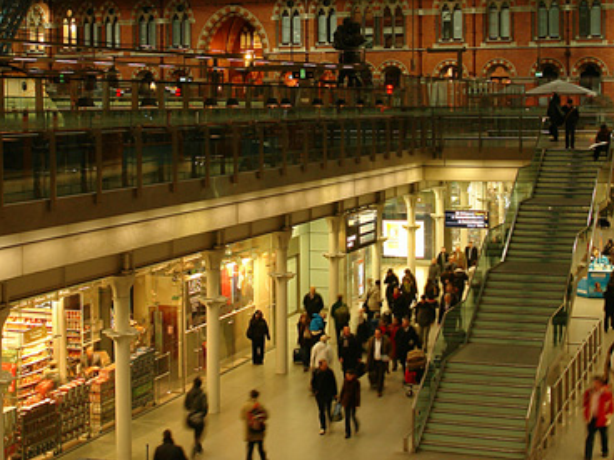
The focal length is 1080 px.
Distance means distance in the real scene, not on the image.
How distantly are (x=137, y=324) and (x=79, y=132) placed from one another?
6700 millimetres

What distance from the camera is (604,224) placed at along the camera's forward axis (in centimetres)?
3086

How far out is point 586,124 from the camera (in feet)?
112

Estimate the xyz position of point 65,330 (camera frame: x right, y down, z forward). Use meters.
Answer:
(-3.88, 1.60, 17.52)

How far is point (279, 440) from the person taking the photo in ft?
57.7

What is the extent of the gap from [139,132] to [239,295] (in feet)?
29.1

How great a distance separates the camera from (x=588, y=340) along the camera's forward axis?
67.0ft

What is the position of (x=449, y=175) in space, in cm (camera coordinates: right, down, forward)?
(405, -157, 3065)

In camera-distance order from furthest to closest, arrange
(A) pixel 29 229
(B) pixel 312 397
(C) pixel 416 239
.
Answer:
(C) pixel 416 239 → (B) pixel 312 397 → (A) pixel 29 229

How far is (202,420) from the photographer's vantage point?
16.5 metres

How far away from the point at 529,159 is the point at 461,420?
49.6 ft

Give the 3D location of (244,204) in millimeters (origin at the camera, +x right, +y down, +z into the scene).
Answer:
(-1084, -464, 18643)

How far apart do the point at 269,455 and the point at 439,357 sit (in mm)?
3276

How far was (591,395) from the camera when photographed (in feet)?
55.2

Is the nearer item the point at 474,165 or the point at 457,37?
the point at 474,165

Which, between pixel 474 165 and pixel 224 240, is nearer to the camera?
pixel 224 240

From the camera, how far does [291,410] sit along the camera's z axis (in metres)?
19.5

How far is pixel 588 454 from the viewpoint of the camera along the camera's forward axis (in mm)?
16009

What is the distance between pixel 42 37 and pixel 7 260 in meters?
45.5

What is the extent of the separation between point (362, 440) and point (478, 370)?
226 cm

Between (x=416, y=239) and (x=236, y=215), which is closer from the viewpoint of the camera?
(x=236, y=215)

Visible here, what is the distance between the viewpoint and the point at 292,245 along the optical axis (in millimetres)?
23952

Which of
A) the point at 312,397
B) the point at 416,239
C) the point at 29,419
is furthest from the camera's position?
the point at 416,239
